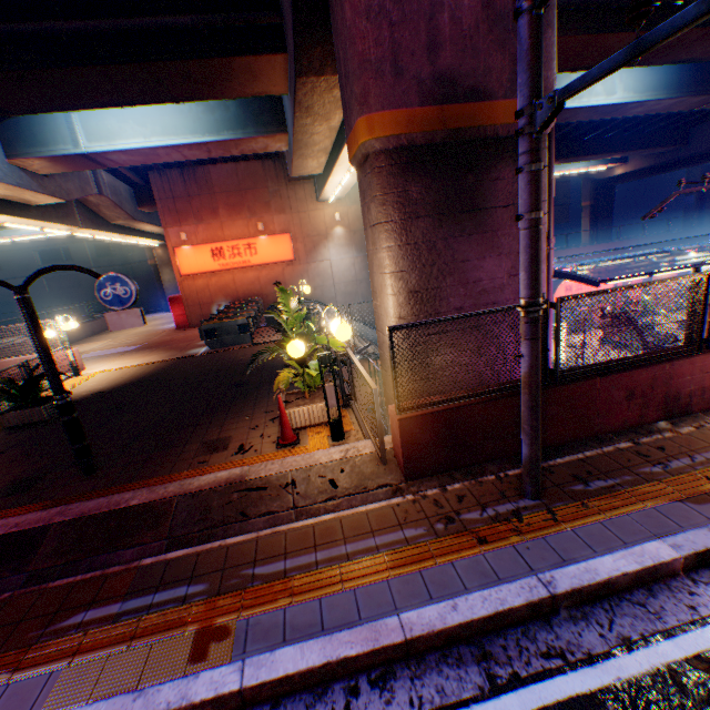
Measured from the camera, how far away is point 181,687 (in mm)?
2893

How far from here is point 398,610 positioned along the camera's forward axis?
3256mm

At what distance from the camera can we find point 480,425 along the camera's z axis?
495 centimetres

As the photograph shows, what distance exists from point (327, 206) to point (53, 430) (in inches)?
705

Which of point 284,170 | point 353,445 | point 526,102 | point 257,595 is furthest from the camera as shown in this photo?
point 284,170

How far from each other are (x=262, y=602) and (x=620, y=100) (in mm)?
21924

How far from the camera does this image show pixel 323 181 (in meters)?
16.9

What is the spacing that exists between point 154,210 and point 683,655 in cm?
2941

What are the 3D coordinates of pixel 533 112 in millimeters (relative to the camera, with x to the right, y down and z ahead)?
(1609, -2190, 3207)

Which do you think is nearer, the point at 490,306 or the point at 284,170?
the point at 490,306

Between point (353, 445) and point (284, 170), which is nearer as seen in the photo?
point (353, 445)

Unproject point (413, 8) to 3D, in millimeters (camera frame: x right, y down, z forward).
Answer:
(812, -4833, 4949)

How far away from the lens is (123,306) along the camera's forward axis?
218 inches

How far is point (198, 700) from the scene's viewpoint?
2787 mm

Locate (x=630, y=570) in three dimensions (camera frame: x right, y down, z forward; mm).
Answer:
(2578, 2018, 3320)

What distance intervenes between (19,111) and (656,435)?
15.6 meters

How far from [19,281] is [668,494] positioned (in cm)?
5662

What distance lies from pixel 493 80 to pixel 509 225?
2133 millimetres

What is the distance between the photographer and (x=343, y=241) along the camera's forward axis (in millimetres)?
22203

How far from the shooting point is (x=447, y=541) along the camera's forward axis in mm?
3920

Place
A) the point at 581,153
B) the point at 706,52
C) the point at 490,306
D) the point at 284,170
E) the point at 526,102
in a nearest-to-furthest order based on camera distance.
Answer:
the point at 526,102
the point at 490,306
the point at 706,52
the point at 284,170
the point at 581,153

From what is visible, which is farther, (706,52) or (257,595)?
(706,52)

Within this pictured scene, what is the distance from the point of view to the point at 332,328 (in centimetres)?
573
